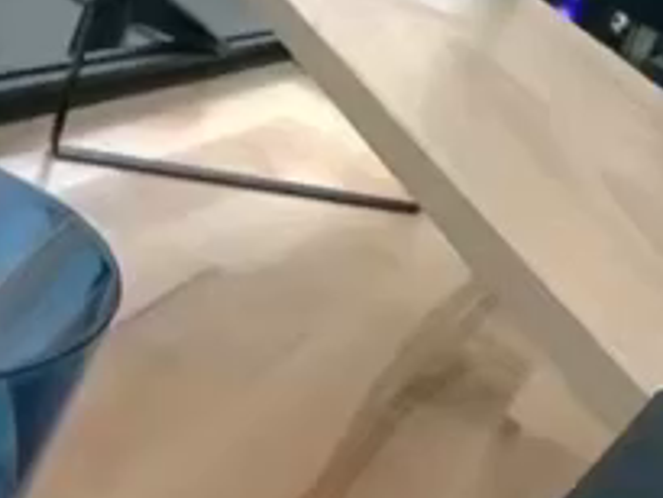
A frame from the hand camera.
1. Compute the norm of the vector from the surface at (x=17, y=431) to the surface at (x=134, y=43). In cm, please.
It comes to 50.4 cm.
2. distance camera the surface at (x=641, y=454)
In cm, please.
Somewhere near 8.4 cm.
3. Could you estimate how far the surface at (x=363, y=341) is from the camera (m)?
0.468 m, roughly.
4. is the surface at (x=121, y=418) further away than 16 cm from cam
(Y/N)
Y
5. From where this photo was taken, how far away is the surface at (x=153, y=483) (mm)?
The surface at (x=153, y=483) sits about 362 mm away.
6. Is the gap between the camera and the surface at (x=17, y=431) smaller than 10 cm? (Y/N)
N
